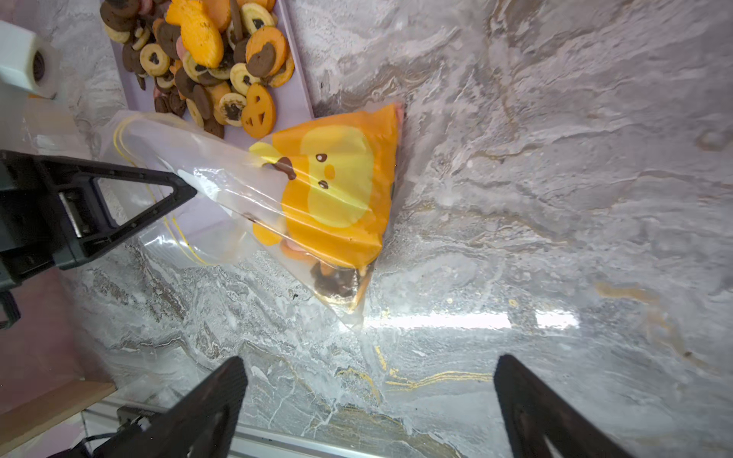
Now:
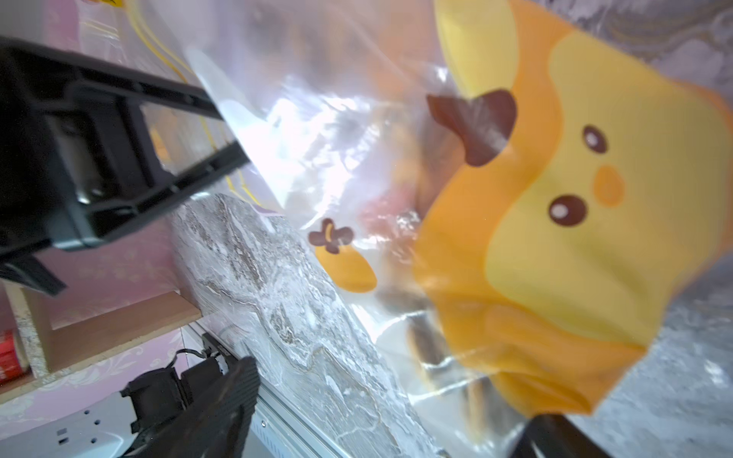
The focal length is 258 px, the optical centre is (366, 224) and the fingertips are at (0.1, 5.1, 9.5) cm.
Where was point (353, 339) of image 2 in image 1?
[267, 319]
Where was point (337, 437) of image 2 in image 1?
[269, 423]
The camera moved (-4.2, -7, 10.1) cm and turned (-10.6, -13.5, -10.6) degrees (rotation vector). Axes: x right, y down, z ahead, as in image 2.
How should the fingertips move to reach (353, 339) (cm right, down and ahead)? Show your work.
Match in image 1: (267, 319)
Lens distortion: small
Corrected for the turn = (267, 319) rotated by (10.6, 13.5, 10.6) degrees = (325, 251)
Shift in y = 251 − 339 = -88 px
Pixels from centre = 251 − 224 = 27 px
Depth = (focal length × move down − pixels from centre × move ahead) ÷ shift = (258 × (-7) − 27 × 10.1) ÷ (-88) = (-1806 − 272.7) ÷ (-88) = -2078.7 ÷ (-88) = 23.6 cm
Right of the camera ≈ -1.2 cm
Down from the camera ≈ 9.8 cm
Offset = (right, down, depth) − fingertips = (-1.2, 9.8, 23.6) − (0.1, 5.1, 9.5) = (-1.3, 4.7, 14.1) cm
Would the fingertips close on that exact spot? no
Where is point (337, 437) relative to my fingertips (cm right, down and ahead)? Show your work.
Match in image 1: (269, 423)
Lens distortion: small
Corrected for the turn = (269, 423) rotated by (10.6, 13.5, 10.6) degrees = (315, 334)
Shift in y = 334 − 437 = -103 px
Pixels from centre = 334 − 224 = 110 px
Depth = (focal length × move down − pixels from centre × move ahead) ÷ shift = (258 × (-7) − 110 × 10.1) ÷ (-103) = (-1806 − 1111) ÷ (-103) = -2917 ÷ (-103) = 28.3 cm
Right of the camera ≈ -3.2 cm
Down from the camera ≈ 21.9 cm
Offset = (right, down, depth) − fingertips = (-3.2, 21.9, 28.3) − (0.1, 5.1, 9.5) = (-3.3, 16.8, 18.8) cm
Would the fingertips close on that exact spot? no
